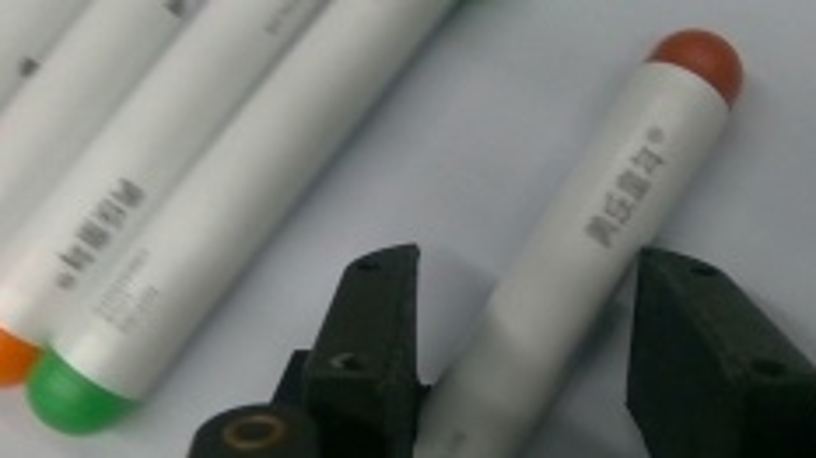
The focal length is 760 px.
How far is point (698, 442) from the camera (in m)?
0.08
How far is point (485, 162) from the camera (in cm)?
12.1
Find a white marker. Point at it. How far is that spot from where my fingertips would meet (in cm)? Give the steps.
Where the fingertips would meet: at (512, 296), depth ≈ 11.2 cm
White marker: at (15, 330), depth ≈ 10.9 cm
Forward = object depth - fingertip depth = 10.9 - 11.2 = -0.3 cm
Right of the fingertips ≈ -7.2 cm
Down from the fingertips ≈ 0.5 cm
Total distance = √(forward² + right² + down²) = √((-0.3)² + (-7.2)² + 0.5²) = 7.2 cm
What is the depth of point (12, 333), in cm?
10.9
